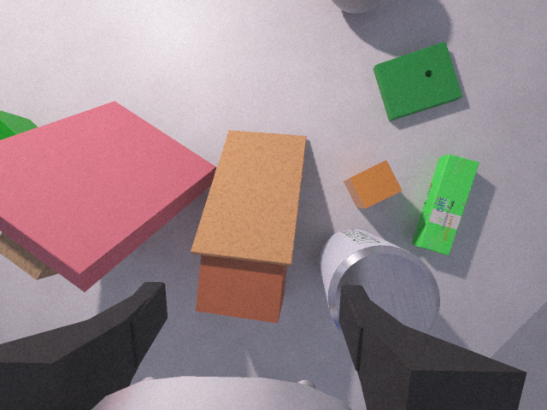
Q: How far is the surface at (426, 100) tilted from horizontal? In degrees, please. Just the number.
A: 0
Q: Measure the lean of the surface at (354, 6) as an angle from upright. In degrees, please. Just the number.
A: 5
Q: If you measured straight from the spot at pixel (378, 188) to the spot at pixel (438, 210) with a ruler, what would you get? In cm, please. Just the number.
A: 6.6
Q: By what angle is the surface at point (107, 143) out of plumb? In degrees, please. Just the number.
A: 40
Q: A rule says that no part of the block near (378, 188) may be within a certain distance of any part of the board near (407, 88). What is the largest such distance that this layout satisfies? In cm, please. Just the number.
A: 4.6
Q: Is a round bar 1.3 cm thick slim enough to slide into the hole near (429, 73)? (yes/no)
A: no
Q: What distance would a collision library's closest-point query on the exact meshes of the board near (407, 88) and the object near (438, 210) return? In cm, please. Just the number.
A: 4.8
